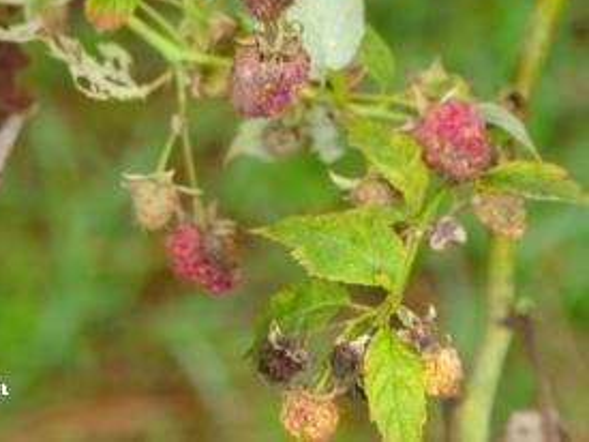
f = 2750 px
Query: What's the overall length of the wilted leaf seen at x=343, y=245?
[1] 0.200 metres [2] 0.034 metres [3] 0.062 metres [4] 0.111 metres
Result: [2] 0.034 metres
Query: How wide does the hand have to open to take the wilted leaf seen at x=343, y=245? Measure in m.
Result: 0.016 metres
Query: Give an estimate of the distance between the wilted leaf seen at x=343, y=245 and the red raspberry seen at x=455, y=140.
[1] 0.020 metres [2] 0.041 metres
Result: [2] 0.041 metres
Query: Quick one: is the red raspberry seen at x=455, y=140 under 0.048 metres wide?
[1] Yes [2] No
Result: [1] Yes
